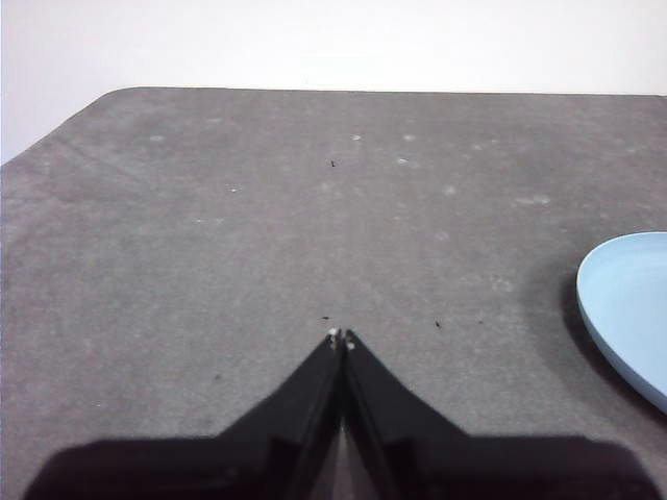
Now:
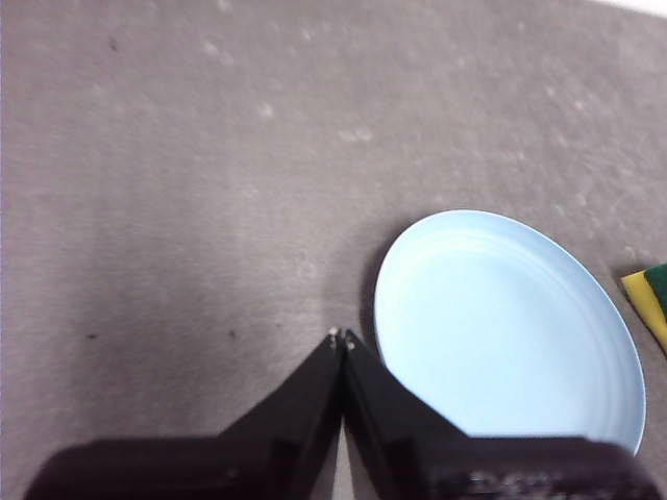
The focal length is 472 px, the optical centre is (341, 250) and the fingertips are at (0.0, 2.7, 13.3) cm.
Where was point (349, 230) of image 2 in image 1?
[541, 261]
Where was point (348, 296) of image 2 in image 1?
[549, 306]
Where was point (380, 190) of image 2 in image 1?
[567, 234]
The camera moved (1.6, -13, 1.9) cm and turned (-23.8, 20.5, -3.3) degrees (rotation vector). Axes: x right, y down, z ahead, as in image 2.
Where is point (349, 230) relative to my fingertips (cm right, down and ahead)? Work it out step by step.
Match in image 1: (541, 261)
Lens distortion: small
Corrected for the turn = (541, 261) rotated by (23.8, -20.5, 3.3) degrees = (371, 68)
Disparity in y = 68 - 230 = -162 px
Pixels from centre = 68 - 250 = -182 px
Depth = (focal length * move down - pixels from centre * move ahead) / disparity = (472 * (-13) - (-182) * 1.9) / (-162) = (-6136 - (-345.8)) / (-162) = -5790.2 / (-162) = 35.7 cm
Right of the camera = (x - centre x) * depth / focal length = (349 - 341) * 35.7 / 472 = 0.6 cm
Down from the camera = (y - centre y) * depth / focal length = (230 - 250) * 35.7 / 472 = -1.5 cm
From the fingertips = (right, down, depth) - fingertips = (0.6, -1.5, 35.7) - (0.0, 2.7, 13.3) = (0.6, -4.2, 22.4) cm
Between the fingers? no
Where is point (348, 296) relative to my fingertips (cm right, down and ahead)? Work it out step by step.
Match in image 1: (549, 306)
Lens distortion: small
Corrected for the turn = (549, 306) rotated by (23.8, -20.5, 3.3) degrees = (372, 114)
Disparity in y = 114 - 296 = -182 px
Pixels from centre = 114 - 250 = -136 px
Depth = (focal length * move down - pixels from centre * move ahead) / disparity = (472 * (-13) - (-136) * 1.9) / (-182) = (-6136 - (-258.4)) / (-182) = -5877.6 / (-182) = 32.3 cm
Right of the camera = (x - centre x) * depth / focal length = (348 - 341) * 32.3 / 472 = 0.5 cm
Down from the camera = (y - centre y) * depth / focal length = (296 - 250) * 32.3 / 472 = 3.1 cm
From the fingertips = (right, down, depth) - fingertips = (0.5, 3.1, 32.3) - (0.0, 2.7, 13.3) = (0.5, 0.4, 19.0) cm
Between the fingers? no
